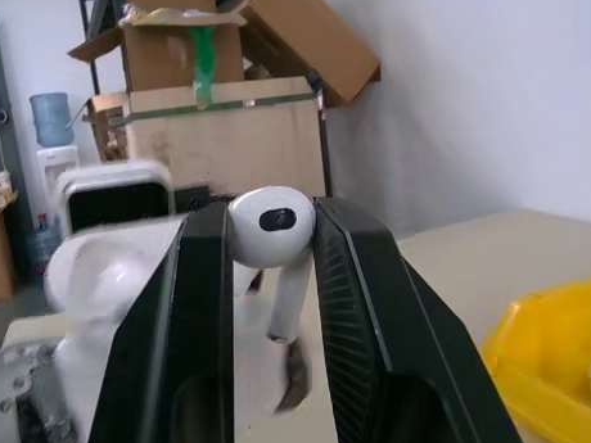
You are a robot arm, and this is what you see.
the point at (32, 406)/the point at (235, 225) closer to camera: point at (235, 225)
shallower of the earbuds at (273, 234) and the point at (130, 111): earbuds at (273, 234)
the point at (235, 147) distance from viewpoint (centimetres): 101
the point at (297, 158) distance from viewpoint (centimetres): 107
the point at (156, 194) z-depth (centimetres): 21
distance from camera to the point at (118, 180) (centimetres): 20
